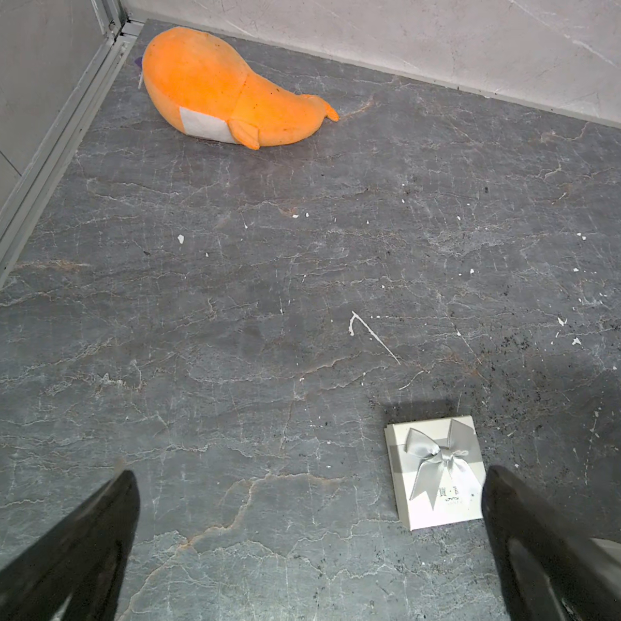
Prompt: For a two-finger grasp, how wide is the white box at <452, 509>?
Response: ~7.7 cm

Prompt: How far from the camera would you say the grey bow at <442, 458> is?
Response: ~29.0 cm

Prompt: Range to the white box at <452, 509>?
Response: ~28.0 cm

